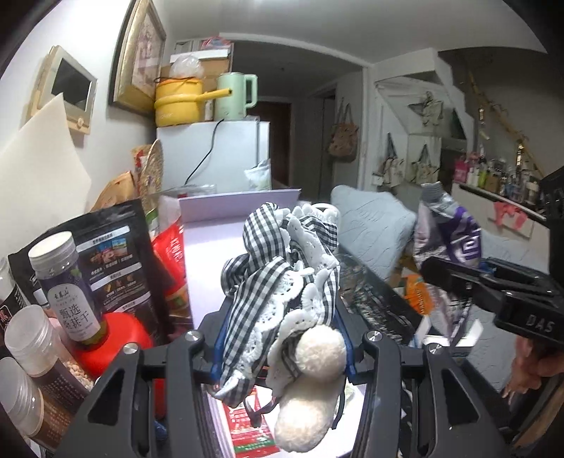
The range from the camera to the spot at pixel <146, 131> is 79.4 centimetres.
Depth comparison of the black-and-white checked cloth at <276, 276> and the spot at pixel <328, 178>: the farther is the spot at pixel <328, 178>.
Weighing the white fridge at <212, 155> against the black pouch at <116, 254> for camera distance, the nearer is the black pouch.
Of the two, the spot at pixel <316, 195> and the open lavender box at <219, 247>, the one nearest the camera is the open lavender box at <219, 247>.
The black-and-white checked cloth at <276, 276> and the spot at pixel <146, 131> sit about 108.5 centimetres from each other.
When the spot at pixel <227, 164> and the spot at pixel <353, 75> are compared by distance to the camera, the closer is the spot at pixel <227, 164>.
